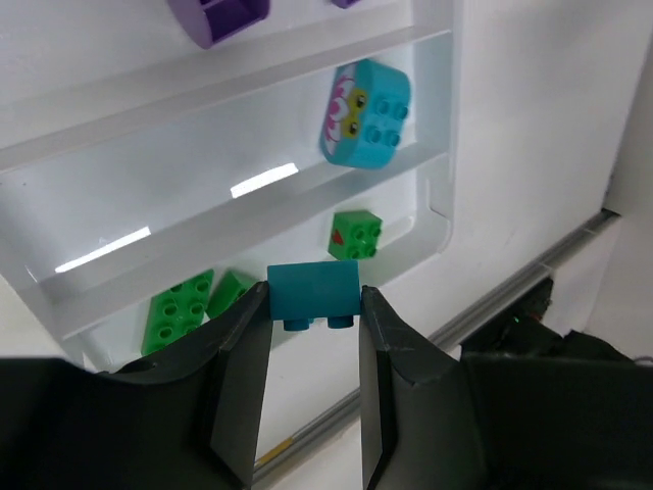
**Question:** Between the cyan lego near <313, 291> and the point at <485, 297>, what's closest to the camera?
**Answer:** the cyan lego near <313, 291>

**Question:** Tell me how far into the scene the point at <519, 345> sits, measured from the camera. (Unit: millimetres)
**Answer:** about 531 millimetres

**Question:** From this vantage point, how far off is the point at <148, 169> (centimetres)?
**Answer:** about 20.7 centimetres

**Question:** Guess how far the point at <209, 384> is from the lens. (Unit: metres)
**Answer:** about 0.076 metres

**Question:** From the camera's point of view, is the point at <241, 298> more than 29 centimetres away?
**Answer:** nope

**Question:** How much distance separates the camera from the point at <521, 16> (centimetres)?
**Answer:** about 32.0 centimetres

